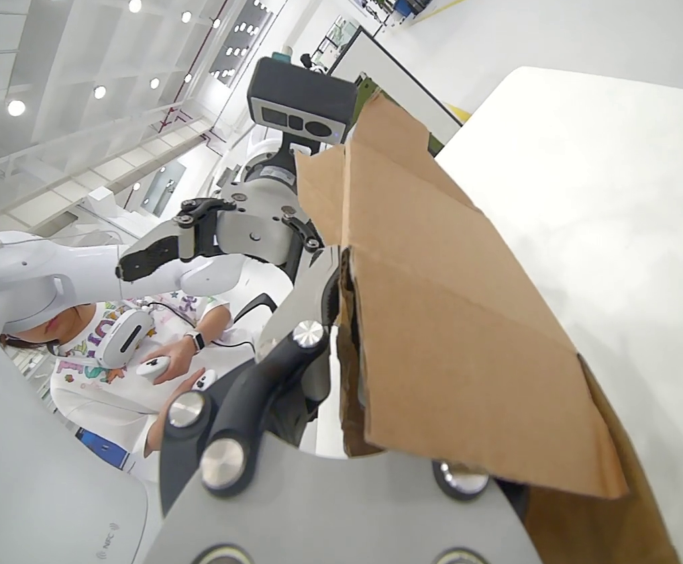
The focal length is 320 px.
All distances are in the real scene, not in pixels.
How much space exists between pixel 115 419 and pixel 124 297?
0.466m

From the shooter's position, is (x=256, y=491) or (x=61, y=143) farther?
(x=61, y=143)

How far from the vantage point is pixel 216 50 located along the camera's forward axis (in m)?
5.390

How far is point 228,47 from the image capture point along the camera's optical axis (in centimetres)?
533.3

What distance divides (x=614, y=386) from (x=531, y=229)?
172 millimetres

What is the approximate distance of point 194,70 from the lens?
555.9 centimetres

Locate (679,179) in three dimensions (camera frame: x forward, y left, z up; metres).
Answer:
(0.212, -0.264, 0.077)

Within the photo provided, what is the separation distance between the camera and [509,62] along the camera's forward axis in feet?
4.449

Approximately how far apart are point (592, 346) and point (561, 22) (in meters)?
1.696

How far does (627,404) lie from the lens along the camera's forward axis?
0.197m

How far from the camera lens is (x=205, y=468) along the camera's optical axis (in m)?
0.062

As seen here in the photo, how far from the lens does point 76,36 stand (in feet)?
11.758

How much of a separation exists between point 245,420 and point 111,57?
6.171 m

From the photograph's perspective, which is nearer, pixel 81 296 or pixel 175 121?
pixel 81 296

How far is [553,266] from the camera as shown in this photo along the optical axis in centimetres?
28.4

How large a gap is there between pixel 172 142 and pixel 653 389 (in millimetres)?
6875

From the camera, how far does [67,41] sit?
3.527 meters

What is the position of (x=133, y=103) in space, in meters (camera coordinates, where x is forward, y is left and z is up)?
(5.136, 3.554, 3.013)

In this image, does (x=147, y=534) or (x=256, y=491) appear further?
(x=147, y=534)

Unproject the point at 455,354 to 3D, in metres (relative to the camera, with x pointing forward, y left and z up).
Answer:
(0.075, -0.026, -0.016)

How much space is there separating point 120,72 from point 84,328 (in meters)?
5.614

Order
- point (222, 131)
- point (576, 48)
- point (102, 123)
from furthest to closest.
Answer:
point (222, 131) → point (102, 123) → point (576, 48)

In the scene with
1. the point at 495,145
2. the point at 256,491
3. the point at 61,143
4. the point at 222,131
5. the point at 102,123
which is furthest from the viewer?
the point at 222,131
